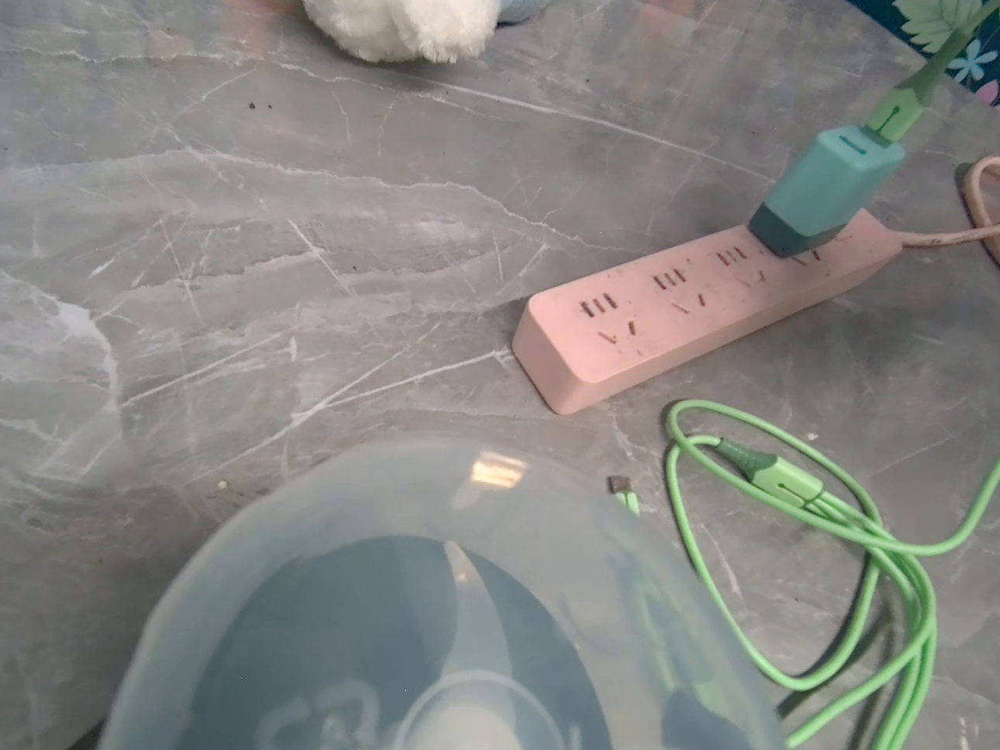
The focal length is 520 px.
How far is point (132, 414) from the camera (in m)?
0.187
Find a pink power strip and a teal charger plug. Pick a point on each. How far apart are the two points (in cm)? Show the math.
Pink power strip: at (610, 329), depth ≈ 21.4 cm
Teal charger plug: at (849, 160), depth ≈ 22.0 cm
Difference across the image ≈ 12.4 cm
Depth difference = 22.0 − 21.4 = 0.6 cm
Distance = √(difference across the image² + depth difference²) = √(12.4² + 0.6²) = 12.4 cm
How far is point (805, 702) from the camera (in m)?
0.181
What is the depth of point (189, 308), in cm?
21.3
